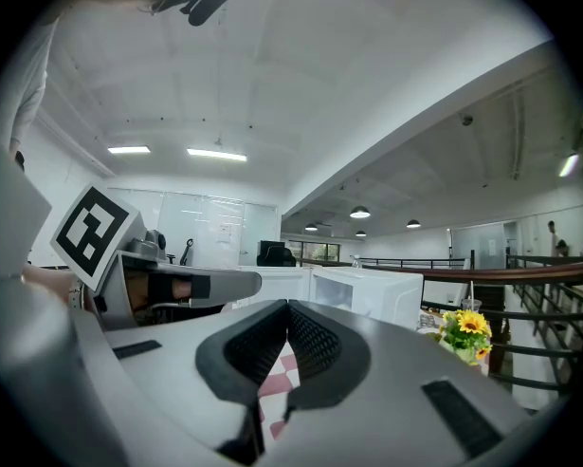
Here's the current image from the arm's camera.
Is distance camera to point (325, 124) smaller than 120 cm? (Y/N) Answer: N
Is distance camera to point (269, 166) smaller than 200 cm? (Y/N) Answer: N
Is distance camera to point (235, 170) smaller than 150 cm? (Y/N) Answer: N
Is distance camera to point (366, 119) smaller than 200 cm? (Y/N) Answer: Y
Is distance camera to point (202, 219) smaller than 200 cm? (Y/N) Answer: N
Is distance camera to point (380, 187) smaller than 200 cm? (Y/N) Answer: N
